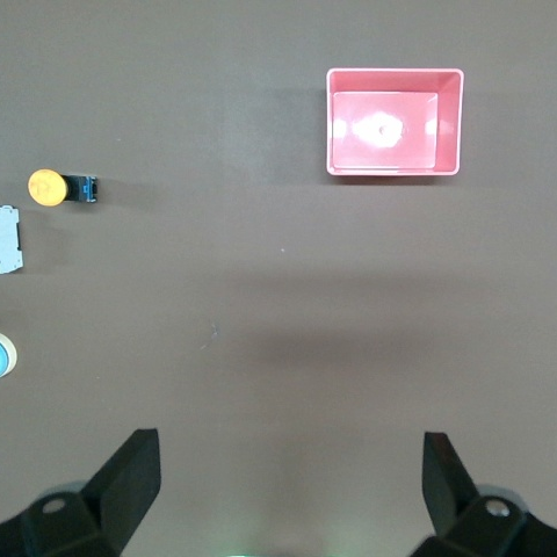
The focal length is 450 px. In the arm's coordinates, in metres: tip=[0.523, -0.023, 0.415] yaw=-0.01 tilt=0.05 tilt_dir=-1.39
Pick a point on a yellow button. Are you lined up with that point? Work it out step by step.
Yellow button: pixel (53, 187)
Going straight down, the gripper lands at: (310, 271)
Offset right in the image ≈ -0.272 m
Offset up in the image ≈ 0.105 m
Image right, in the arm's axes = (cos(yaw), sin(yaw)) = (cos(-0.01), sin(-0.01)) = (1.000, -0.010)
Image up, in the arm's axes = (-sin(yaw), cos(yaw)) = (0.010, 1.000)
Move = offset right × image right + offset up × image up = -0.272 × (1.000, -0.010) + 0.105 × (0.010, 1.000) = (-0.271, 0.108) m
Goal = tip + move = (0.523, -0.023) + (-0.271, 0.108) = (0.252, 0.085) m
Distance to move = √((-0.271)² + 0.108²) = 0.292 m
Lined up (within 0.02 m)? 0.292 ≥ 0.02, so no
